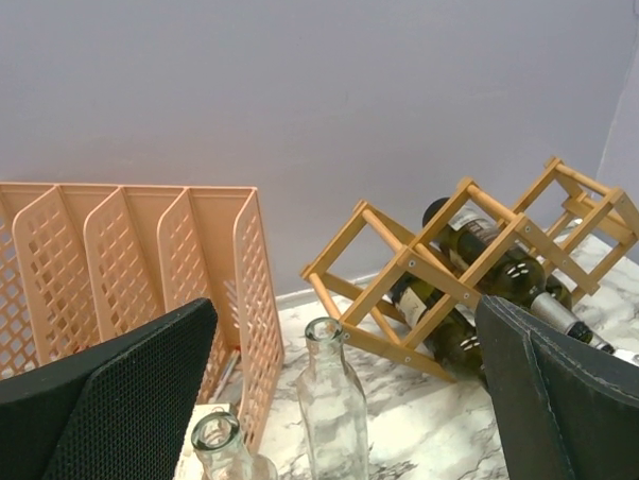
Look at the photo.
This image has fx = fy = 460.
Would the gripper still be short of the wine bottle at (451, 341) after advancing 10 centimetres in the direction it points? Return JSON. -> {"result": true}
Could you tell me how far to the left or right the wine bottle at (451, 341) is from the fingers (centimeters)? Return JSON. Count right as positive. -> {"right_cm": 11.1}
